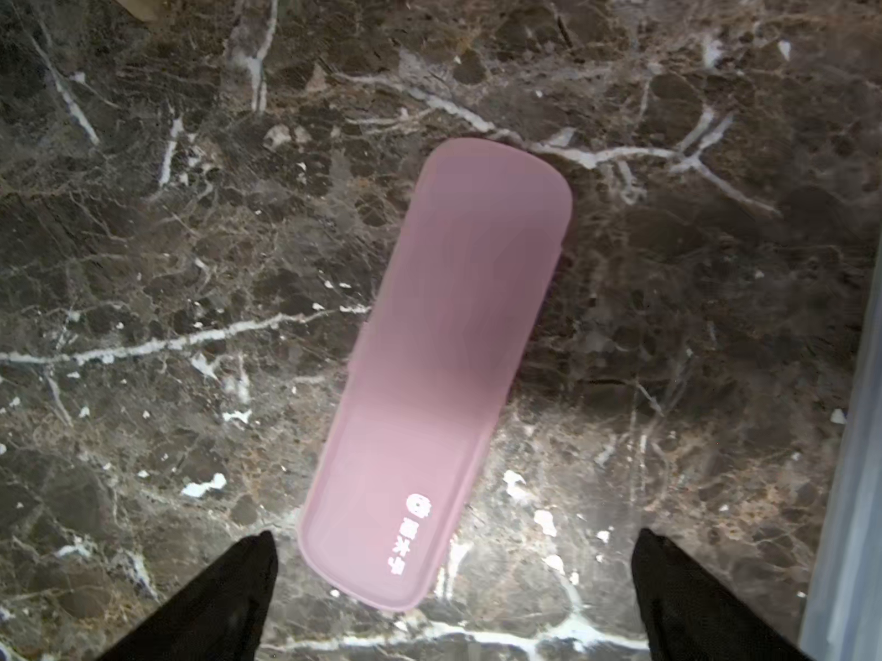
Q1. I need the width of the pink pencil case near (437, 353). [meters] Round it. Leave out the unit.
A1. 0.09

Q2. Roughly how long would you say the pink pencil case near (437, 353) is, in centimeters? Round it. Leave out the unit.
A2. 24

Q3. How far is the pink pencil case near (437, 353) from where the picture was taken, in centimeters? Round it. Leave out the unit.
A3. 20

